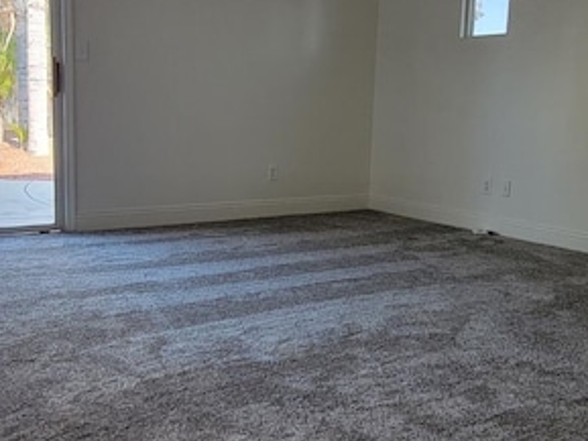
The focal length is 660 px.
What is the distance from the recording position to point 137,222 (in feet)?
17.6

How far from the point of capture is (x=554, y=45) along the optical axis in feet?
16.5

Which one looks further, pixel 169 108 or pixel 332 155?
pixel 332 155

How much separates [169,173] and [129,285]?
1.96 metres

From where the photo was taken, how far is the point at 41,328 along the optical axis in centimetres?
294

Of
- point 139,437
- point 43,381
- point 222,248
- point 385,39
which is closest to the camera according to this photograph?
point 139,437

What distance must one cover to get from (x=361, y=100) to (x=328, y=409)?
475cm

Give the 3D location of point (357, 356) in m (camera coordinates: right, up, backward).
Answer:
(0.26, -0.57, -2.71)

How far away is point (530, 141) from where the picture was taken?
5.25 m

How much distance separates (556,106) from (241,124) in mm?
2616

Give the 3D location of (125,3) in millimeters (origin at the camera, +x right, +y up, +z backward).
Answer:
(-1281, 1656, -5069)

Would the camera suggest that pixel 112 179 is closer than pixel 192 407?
No

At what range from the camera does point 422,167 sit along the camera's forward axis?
619 centimetres

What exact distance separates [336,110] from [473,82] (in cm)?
137

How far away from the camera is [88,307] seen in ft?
10.7

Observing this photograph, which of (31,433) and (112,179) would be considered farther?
(112,179)

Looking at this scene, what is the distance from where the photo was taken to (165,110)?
5.38 meters

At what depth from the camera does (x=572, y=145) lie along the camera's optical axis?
16.3 ft

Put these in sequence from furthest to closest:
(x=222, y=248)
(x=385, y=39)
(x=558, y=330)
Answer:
1. (x=385, y=39)
2. (x=222, y=248)
3. (x=558, y=330)

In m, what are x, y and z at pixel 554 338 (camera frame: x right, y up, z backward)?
(1.20, -0.54, -2.99)

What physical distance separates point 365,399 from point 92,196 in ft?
11.2

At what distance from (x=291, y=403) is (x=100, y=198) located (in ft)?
11.0

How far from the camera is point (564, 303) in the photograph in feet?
11.7
